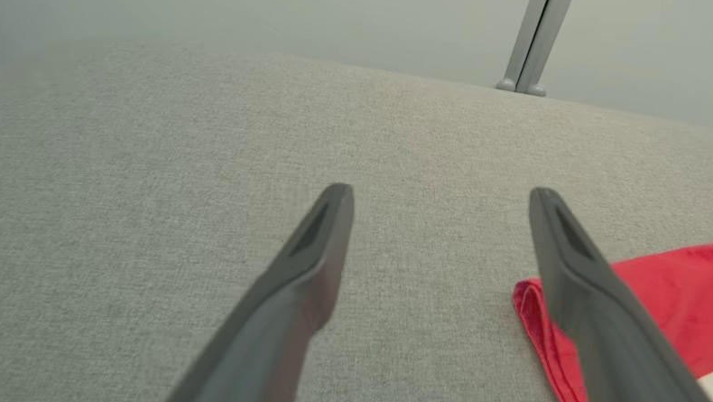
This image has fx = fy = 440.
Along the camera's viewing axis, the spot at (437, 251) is 27.5 centimeters out.
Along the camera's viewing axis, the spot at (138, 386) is 21.0 centimeters out.
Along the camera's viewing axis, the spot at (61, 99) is 36.9 centimeters out.
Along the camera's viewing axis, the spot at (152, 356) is 21.9 centimeters out.
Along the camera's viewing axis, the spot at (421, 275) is 26.2 centimeters out.
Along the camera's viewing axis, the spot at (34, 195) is 28.6 centimeters out.
